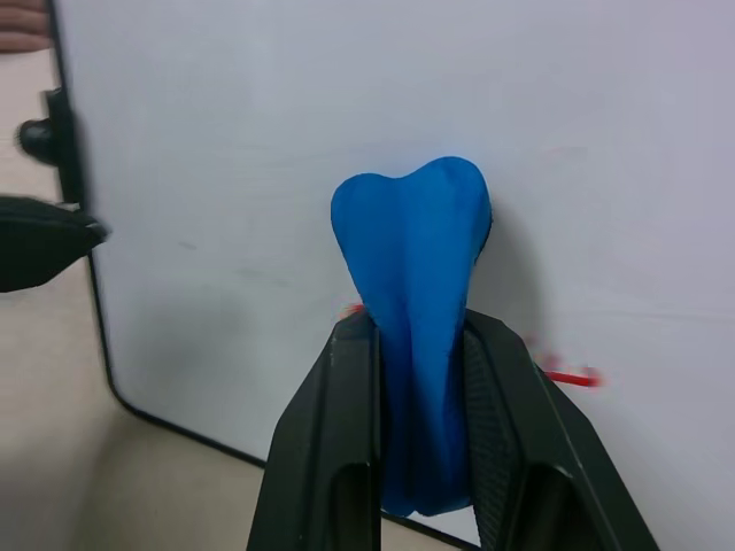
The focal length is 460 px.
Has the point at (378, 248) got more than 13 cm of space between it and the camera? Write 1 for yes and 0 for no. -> 0
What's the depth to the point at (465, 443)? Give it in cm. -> 7.8 cm
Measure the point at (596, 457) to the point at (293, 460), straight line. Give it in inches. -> 1.6 in
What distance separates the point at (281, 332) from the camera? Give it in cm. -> 15.0 cm
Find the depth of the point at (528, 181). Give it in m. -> 0.107 m
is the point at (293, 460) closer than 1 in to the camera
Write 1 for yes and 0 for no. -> 0
